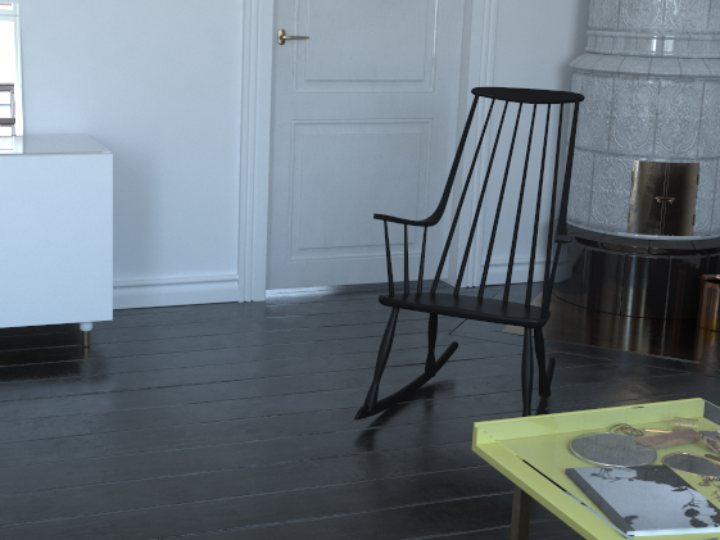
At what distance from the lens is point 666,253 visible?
190 inches

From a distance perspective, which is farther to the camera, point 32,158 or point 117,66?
point 117,66

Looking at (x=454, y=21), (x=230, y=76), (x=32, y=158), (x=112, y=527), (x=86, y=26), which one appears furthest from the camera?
(x=454, y=21)

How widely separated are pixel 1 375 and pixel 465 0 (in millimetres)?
2594

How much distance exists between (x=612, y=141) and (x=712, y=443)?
273 inches

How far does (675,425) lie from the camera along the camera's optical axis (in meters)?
11.1

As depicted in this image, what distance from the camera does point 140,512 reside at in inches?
113

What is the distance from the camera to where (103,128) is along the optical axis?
14.6 feet

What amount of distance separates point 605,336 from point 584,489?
6239 millimetres

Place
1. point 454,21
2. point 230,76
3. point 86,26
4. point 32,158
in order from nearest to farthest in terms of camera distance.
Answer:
point 32,158 → point 86,26 → point 230,76 → point 454,21

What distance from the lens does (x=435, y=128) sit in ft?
16.7

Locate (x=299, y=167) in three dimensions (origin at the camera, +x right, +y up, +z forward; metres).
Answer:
(-0.26, 0.45, 4.89)

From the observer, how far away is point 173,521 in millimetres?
2837

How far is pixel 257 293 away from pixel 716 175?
1993 millimetres

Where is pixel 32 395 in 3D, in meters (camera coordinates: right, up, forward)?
(-1.06, -0.41, 3.62)

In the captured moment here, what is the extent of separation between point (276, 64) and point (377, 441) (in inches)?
76.7

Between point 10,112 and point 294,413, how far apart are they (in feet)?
5.52

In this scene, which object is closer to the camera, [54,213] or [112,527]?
[112,527]

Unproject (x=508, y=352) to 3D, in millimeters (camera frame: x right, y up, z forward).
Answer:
(557, -307, 4341)

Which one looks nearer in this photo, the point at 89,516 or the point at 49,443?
the point at 89,516

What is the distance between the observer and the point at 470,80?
502 centimetres

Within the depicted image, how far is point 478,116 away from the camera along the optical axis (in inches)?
200

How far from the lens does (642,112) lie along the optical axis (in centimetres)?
473
